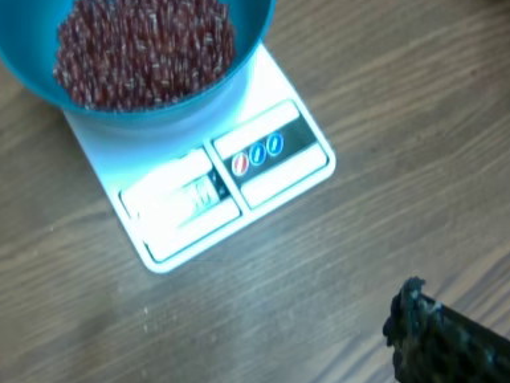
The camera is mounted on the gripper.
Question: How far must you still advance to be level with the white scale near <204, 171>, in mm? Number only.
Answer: 193

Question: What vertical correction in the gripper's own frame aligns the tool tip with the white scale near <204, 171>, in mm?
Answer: 67 down

